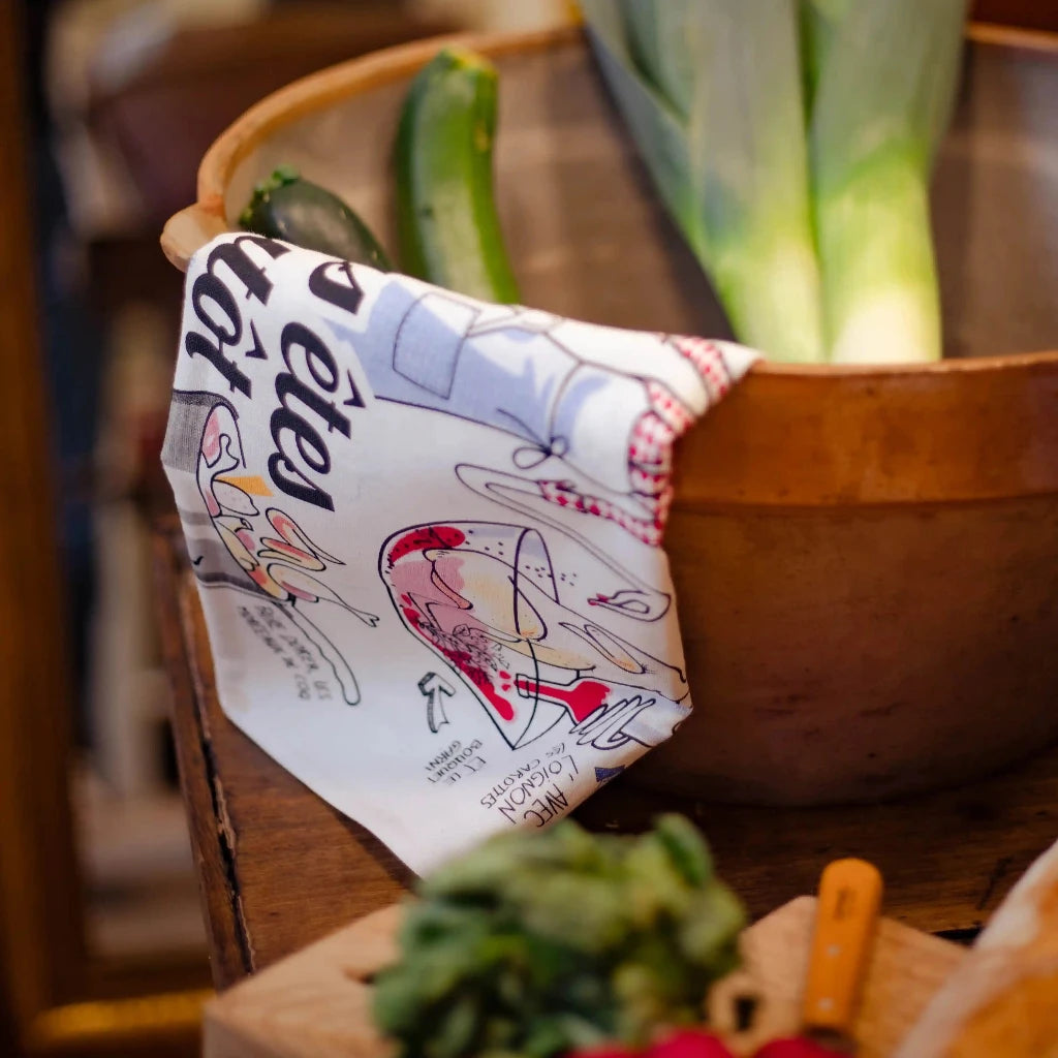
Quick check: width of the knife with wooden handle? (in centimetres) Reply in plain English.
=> That'd be about 2.1cm.
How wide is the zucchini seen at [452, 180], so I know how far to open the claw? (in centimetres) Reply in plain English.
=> About 4.8cm, judging by the image.
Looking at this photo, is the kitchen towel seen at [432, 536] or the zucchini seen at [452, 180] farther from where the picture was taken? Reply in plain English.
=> The zucchini is the more distant one.
